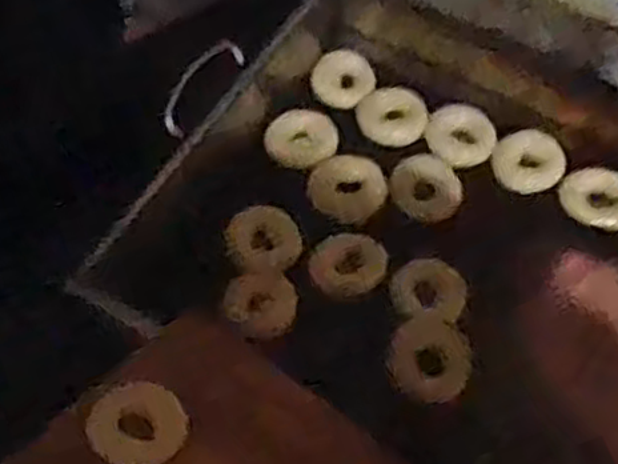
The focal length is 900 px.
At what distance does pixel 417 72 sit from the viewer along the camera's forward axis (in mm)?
1046

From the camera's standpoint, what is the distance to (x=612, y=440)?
1.829 feet

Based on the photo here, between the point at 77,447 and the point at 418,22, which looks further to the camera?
the point at 418,22

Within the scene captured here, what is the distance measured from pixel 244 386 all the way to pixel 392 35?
0.499 meters

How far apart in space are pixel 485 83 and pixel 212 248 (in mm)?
360

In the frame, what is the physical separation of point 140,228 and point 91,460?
32.0 centimetres

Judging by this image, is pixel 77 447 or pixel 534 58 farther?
pixel 534 58

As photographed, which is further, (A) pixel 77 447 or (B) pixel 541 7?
(B) pixel 541 7

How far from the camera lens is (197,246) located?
92.9 centimetres

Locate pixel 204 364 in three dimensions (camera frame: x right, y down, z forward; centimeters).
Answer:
(-8.3, 10.4, 70.7)

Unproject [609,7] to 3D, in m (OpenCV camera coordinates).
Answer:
(0.310, -0.232, 0.955)

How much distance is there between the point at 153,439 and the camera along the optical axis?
2.152 feet

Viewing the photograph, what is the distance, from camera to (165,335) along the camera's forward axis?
71.8 centimetres

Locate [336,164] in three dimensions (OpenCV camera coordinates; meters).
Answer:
(0.029, -0.072, 0.972)

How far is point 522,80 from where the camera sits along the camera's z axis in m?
1.005

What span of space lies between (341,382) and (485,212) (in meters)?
0.266

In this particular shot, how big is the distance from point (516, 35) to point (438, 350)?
375mm

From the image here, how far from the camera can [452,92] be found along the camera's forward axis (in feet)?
3.427

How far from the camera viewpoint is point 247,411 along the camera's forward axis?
684 mm

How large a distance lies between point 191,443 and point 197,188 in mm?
348

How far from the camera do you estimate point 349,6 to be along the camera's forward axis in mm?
1018
